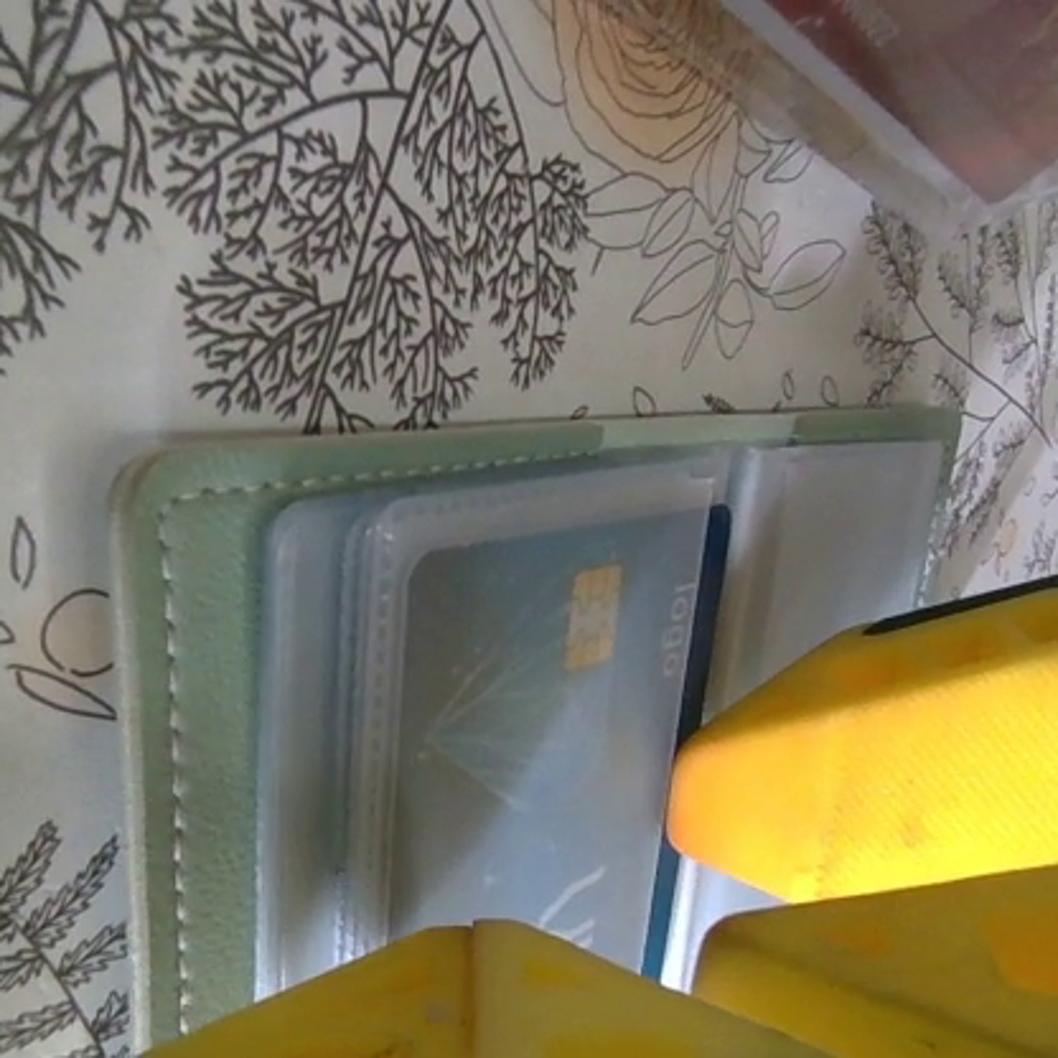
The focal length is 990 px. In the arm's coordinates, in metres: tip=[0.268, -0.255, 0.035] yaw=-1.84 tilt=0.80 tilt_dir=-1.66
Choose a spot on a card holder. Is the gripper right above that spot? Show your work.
Card holder: at (207, 766)
Spot straight below the gripper: (347, 893)
Offset right in the image ≈ -0.017 m
Offset up in the image ≈ 0.023 m
Image right, in the arm's axes = (cos(yaw), sin(yaw)) = (cos(-1.84), sin(-1.84)) = (-0.266, -0.964)
Image up, in the arm's axes = (-sin(yaw), cos(yaw)) = (0.964, -0.266)
Move = offset right * image right + offset up * image up = -0.017 * (-0.266, -0.964) + 0.023 * (0.964, -0.266) = (0.027, 0.010) m
New position = tip + move = (0.268, -0.255) + (0.027, 0.010) = (0.295, -0.245) m
Distance to move = sqrt(0.027^2 + 0.010^2) = 0.029 m
Lined up (within 0.02 m)? 0.029 >= 0.02, so no
